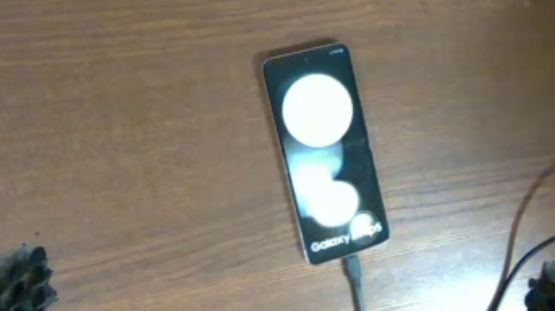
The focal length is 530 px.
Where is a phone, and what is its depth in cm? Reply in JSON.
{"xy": [309, 75], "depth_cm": 40.8}
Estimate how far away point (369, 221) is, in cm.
41.9
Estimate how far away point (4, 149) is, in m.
0.36
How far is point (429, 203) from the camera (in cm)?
43.9
